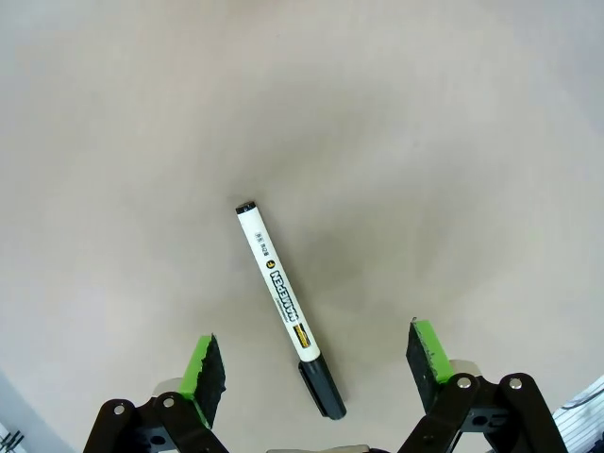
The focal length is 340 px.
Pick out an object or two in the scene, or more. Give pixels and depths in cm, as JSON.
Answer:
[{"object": "white marker", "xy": [279, 299], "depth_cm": 16.5}]

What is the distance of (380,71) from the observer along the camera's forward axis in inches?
5.42

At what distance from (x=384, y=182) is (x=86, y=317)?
20.2 cm

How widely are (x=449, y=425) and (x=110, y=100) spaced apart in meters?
0.20

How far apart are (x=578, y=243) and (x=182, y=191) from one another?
22.2cm

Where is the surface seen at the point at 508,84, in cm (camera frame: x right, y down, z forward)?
(10.0, -7.0, 13.2)

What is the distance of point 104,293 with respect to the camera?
183 mm

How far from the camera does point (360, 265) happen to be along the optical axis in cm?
16.5

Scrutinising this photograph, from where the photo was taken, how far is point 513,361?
0.18m

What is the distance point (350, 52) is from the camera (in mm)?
136

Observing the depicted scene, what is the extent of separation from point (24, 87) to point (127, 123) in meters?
0.09

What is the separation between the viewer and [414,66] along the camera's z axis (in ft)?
0.45

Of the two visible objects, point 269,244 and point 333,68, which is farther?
point 269,244

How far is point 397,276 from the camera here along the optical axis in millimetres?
165

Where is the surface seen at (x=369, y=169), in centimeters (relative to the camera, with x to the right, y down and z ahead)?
(3.1, -2.7, 15.1)

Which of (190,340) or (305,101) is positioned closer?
(305,101)

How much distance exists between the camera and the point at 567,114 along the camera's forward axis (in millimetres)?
132

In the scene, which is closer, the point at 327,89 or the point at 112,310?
the point at 327,89
